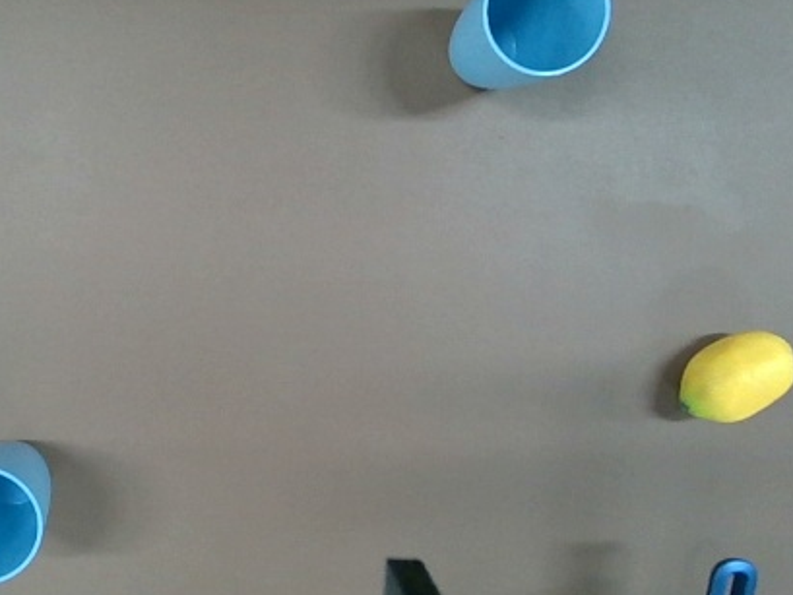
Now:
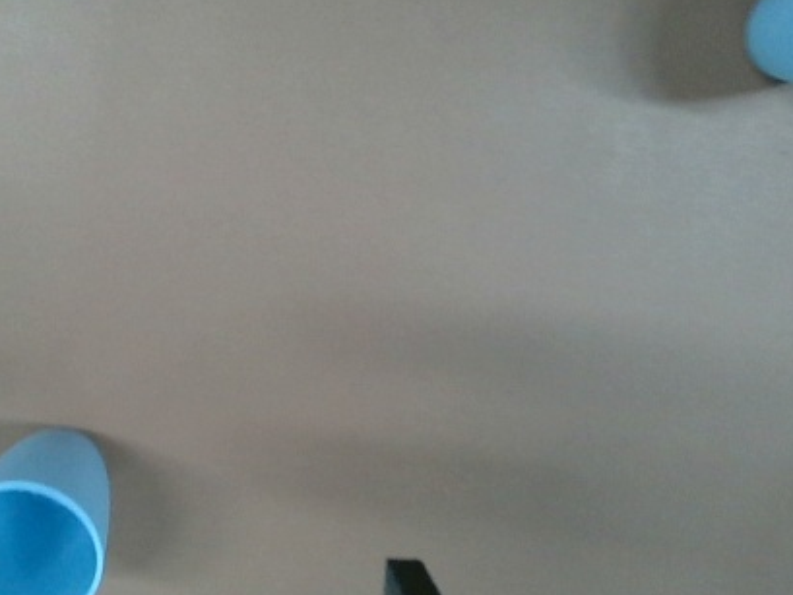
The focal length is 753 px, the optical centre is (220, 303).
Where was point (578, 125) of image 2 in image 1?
[348, 143]
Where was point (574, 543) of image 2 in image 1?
[426, 461]
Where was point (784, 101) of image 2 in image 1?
[489, 102]
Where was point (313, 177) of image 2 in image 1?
[163, 215]
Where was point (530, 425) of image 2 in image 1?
[368, 373]
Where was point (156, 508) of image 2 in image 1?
[94, 494]
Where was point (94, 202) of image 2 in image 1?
[4, 263]
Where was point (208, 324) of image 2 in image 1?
[107, 340]
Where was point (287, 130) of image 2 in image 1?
[137, 185]
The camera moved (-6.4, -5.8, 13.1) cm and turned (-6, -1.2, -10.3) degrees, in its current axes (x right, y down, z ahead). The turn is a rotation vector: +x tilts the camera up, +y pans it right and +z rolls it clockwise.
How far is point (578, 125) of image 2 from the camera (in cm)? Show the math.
Match in image 1: (348, 143)
Lens distortion: small
Corrected for the turn = (348, 143) rotated by (6, 1.2, 10.3) degrees = (403, 86)
Parallax in x = 403 − 578 = -175 px
Pixels from centre = 403 − 220 = 183 px
Depth = (focal length × move right − pixels from centre × move ahead) / parallax = (753 × (-6.4) − 183 × 13.1) / (-175) = (-4819.2 − 2397.3) / (-175) = -7216.5 / (-175) = 41.2 cm
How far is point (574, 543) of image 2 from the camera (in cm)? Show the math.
Match in image 1: (426, 461)
Lens distortion: small
Corrected for the turn = (426, 461) rotated by (6, 1.2, 10.3) degrees = (415, 416)
Parallax in x = 415 − 574 = -159 px
Pixels from centre = 415 − 220 = 195 px
Depth = (focal length × move right − pixels from centre × move ahead) / parallax = (753 × (-6.4) − 195 × 13.1) / (-159) = (-4819.2 − 2554.5) / (-159) = -7373.7 / (-159) = 46.4 cm
